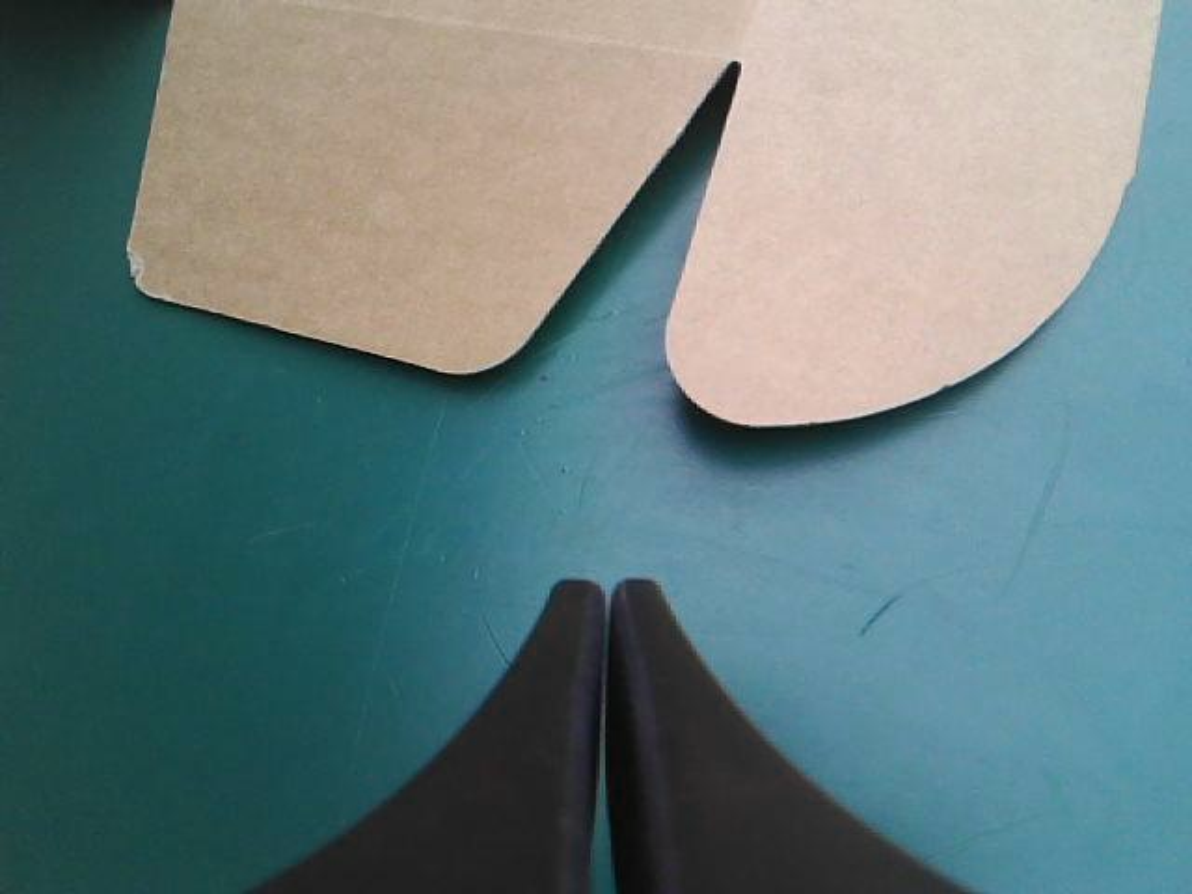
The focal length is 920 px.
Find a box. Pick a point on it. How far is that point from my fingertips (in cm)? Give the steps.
Where the fingertips would meet: at (604, 645), depth: about 12.2 cm
Box: at (894, 207), depth: about 21.6 cm
Ahead = object depth - fingertip depth = 21.6 - 12.2 = 9.4 cm
Right of the fingertips: about 6.9 cm
Down from the fingertips: about -7.8 cm
Straight-line distance = sqrt(ahead^2 + right^2 + down^2) = sqrt(9.4^2 + 6.9^2 + (-7.8)^2) = 14.0 cm
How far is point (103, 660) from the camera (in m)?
0.218
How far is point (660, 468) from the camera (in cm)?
21.3
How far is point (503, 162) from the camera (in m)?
0.247
